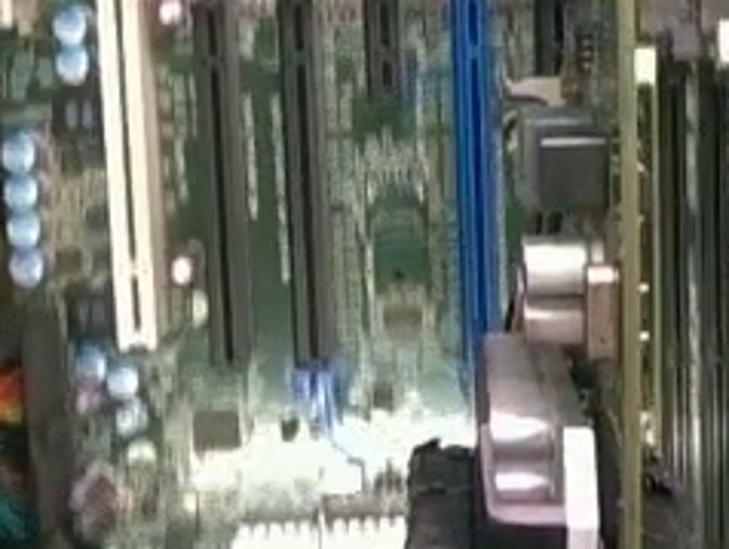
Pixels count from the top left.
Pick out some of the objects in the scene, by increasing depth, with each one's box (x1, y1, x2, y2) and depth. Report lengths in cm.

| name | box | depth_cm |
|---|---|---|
| black memory slot | [190, 0, 251, 365] | 28.8 |
| black memory slot | [652, 58, 695, 485] | 29.1 |

